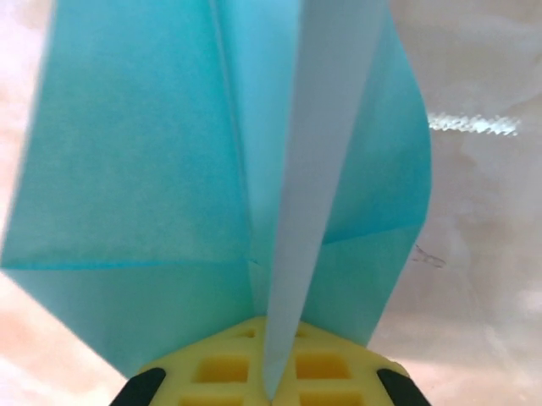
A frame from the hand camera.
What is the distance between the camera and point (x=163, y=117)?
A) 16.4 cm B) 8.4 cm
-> B) 8.4 cm
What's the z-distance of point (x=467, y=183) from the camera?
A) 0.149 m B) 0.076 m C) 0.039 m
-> B) 0.076 m
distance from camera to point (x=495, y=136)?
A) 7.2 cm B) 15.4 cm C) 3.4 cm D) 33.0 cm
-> A) 7.2 cm
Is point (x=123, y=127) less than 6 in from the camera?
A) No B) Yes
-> B) Yes
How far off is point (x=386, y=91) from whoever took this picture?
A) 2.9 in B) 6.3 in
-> A) 2.9 in
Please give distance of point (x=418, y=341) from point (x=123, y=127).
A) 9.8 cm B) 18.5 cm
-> A) 9.8 cm
